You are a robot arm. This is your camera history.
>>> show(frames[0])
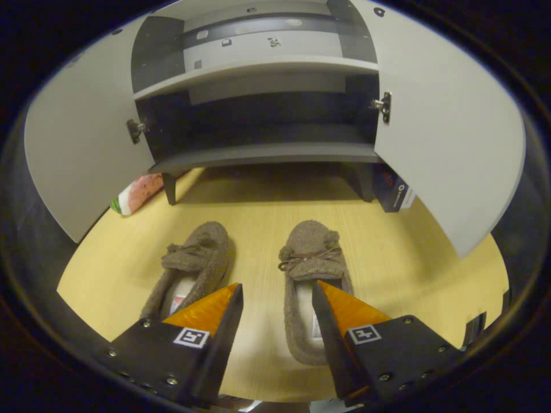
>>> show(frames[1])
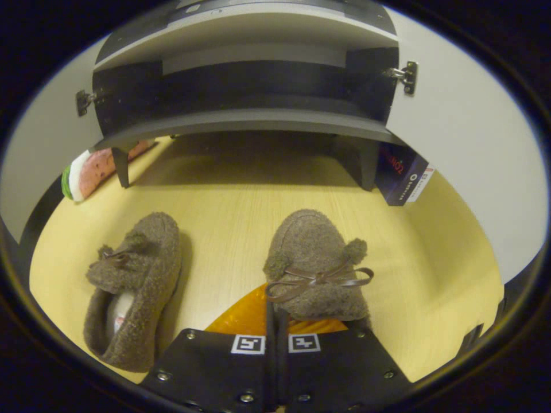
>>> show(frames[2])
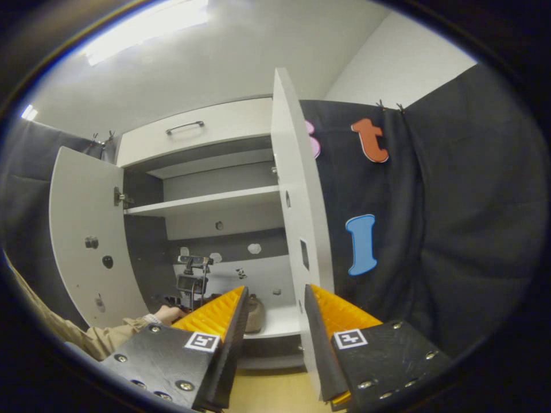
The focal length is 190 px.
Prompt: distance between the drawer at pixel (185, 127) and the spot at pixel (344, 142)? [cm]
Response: 63.9 centimetres

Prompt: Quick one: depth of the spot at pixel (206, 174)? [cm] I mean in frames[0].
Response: 54.0 centimetres

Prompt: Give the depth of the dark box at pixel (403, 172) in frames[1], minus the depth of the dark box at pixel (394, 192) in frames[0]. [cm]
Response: -7.8 centimetres

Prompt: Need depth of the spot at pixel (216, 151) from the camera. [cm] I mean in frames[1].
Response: 38.3 centimetres

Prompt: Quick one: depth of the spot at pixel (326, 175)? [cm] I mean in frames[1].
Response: 32.2 centimetres

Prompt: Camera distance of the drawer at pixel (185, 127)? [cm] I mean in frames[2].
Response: 42.3 centimetres

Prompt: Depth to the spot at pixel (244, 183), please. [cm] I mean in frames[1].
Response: 30.1 centimetres

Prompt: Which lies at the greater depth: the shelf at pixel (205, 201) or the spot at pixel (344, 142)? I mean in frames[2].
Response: the spot at pixel (344, 142)

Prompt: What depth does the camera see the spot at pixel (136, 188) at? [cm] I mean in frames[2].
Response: 48.7 centimetres

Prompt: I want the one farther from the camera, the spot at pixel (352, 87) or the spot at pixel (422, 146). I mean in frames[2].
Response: the spot at pixel (352, 87)

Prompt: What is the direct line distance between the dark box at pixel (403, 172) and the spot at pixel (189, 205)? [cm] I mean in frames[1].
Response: 33.1 centimetres

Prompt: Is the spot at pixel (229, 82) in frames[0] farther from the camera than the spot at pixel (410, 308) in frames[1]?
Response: yes

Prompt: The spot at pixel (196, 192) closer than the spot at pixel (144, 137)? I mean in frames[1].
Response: no

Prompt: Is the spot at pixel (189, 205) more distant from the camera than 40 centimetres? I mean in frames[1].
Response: no

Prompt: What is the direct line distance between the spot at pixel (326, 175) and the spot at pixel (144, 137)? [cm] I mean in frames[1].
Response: 31.3 centimetres

